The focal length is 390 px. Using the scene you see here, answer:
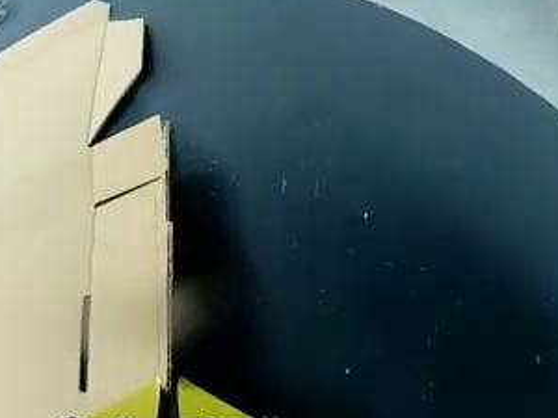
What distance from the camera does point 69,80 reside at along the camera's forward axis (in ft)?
0.776

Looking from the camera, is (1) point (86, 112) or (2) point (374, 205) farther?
(1) point (86, 112)

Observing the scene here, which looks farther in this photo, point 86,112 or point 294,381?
point 86,112

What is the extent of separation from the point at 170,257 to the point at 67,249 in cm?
5.4

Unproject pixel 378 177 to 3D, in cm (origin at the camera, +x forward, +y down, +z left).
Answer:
(15.6, -1.3, -4.1)

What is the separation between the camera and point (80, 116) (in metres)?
0.213

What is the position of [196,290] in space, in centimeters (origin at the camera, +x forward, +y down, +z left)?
(14.8, 3.2, 3.2)

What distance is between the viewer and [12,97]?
0.251 m

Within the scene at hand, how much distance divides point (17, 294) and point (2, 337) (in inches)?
0.91

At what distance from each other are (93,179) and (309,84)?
11.7 cm

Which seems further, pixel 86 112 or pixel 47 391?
pixel 86 112

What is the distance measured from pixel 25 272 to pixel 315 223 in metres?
0.138

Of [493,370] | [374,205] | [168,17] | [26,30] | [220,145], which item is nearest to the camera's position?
[493,370]

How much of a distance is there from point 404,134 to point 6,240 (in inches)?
8.05

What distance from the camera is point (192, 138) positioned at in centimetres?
18.5

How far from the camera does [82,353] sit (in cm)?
13.3

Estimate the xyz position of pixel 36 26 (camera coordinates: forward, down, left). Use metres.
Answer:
(0.309, -0.194, 0.228)

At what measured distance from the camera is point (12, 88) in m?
0.259

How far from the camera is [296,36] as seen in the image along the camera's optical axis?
205 mm

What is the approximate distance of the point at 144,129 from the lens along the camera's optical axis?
0.190m

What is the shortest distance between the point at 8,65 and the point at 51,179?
192 millimetres

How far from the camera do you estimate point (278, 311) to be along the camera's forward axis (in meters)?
0.139

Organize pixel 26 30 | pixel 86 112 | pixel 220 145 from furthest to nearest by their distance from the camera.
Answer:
1. pixel 26 30
2. pixel 86 112
3. pixel 220 145
